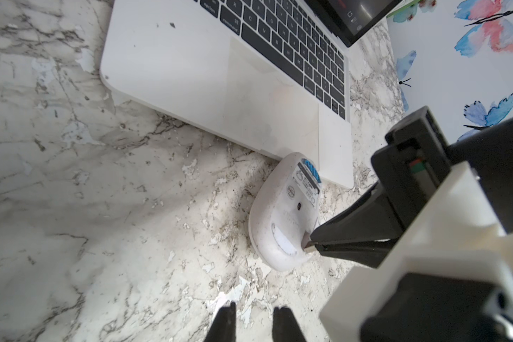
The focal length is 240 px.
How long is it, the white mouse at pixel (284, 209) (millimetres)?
97 mm
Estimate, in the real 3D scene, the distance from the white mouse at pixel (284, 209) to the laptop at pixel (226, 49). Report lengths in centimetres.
13.8 cm
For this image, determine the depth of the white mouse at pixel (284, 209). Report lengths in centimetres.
18.8 cm
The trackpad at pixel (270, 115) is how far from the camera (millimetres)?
234 mm
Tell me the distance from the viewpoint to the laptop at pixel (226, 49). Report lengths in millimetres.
206 mm
